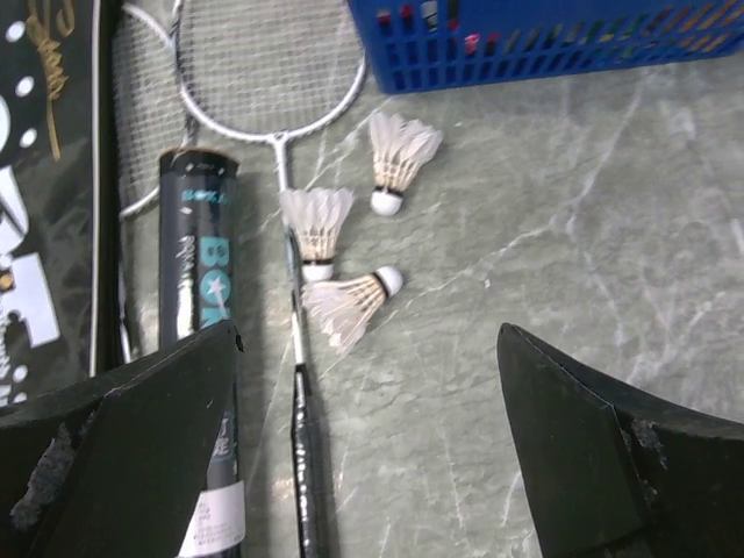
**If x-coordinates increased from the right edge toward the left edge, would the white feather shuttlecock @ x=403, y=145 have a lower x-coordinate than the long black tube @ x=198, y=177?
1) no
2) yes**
2) yes

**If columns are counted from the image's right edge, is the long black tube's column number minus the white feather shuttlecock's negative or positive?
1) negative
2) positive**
2) positive

